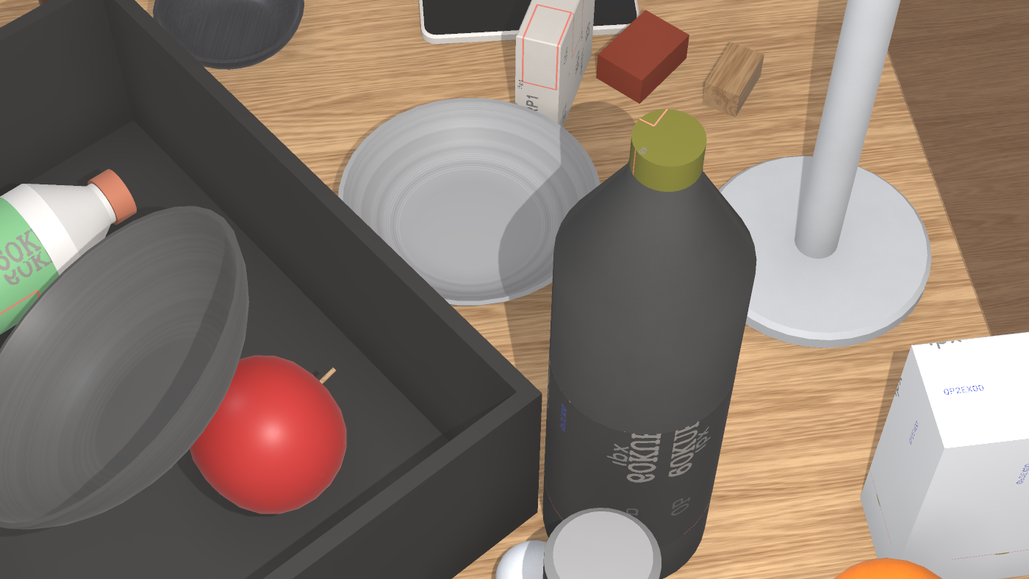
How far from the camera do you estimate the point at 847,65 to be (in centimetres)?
92.2

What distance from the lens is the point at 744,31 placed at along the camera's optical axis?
1177mm

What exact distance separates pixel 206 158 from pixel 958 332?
449 millimetres

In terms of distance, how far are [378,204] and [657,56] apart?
20.5 centimetres

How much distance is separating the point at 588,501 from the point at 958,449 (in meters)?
0.180

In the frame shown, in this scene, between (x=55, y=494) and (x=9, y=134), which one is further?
(x=9, y=134)

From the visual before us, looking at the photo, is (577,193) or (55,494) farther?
(577,193)

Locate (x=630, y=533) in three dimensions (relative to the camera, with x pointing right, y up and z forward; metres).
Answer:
(0.052, -0.110, 0.813)

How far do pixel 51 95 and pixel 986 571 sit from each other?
0.593m

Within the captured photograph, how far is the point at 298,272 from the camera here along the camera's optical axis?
1034 millimetres

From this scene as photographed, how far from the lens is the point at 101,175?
40.95 inches

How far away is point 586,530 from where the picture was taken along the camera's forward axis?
0.814 m

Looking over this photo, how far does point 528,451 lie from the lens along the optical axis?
35.69 inches

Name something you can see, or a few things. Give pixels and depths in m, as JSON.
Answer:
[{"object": "bowl", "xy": [230, 29], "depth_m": 1.169}, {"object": "box", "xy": [553, 55], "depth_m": 1.055}]

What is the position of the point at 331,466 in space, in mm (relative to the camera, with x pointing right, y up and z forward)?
(-93, -90, 914)

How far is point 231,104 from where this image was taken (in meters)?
0.978

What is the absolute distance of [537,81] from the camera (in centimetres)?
107.8
